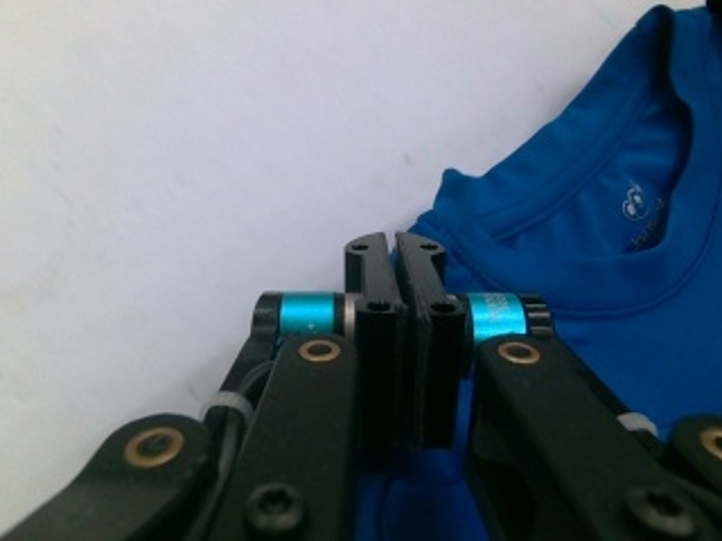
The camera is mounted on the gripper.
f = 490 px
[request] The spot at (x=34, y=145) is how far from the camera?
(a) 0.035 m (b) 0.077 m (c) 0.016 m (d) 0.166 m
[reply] d
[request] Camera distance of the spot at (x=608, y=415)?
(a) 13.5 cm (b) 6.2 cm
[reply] b
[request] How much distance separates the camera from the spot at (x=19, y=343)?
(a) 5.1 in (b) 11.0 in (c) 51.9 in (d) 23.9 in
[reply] a
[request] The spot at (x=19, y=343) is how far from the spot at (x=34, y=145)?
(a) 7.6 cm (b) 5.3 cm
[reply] a
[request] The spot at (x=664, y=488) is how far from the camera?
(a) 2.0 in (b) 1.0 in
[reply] a
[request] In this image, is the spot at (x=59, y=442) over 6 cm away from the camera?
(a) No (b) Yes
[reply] b
